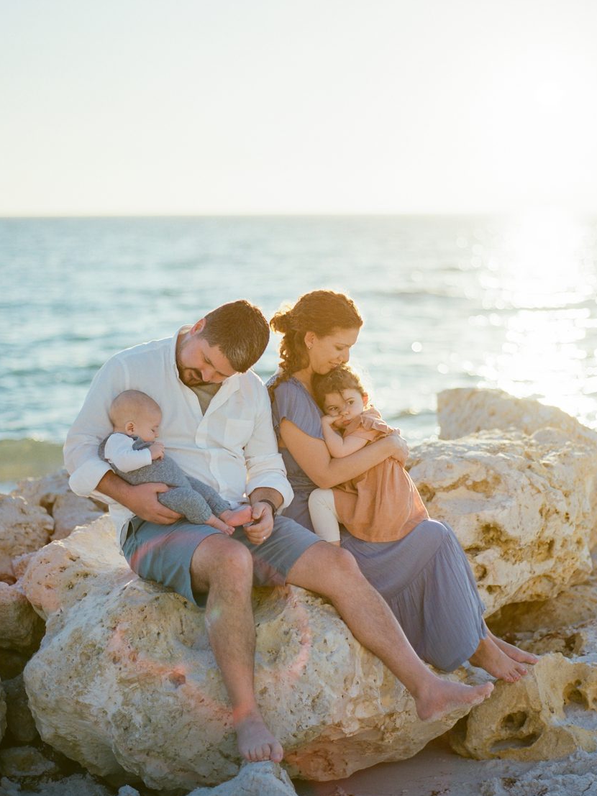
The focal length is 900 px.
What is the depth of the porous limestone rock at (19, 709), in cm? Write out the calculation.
Edges: (8, 679), (25, 744)
True size: about 31.9 cm
Size in pixels = sqrt((25 - 8)^2 + (744 - 679)^2) = 67 px
Distance from the camera = focal length * true size / size in pixels = 900 * 31.9 / 67 = 428.5 cm
